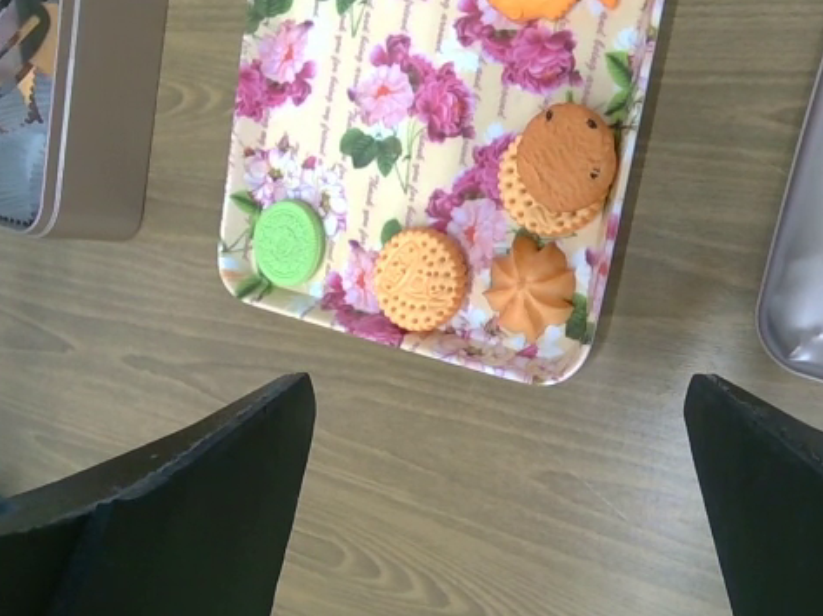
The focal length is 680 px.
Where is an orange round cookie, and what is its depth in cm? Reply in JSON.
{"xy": [421, 279], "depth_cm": 31.1}
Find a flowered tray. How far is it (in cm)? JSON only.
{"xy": [387, 87], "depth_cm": 32.2}
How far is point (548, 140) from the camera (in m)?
0.271
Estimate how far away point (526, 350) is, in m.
0.304
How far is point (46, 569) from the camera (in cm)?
6.7
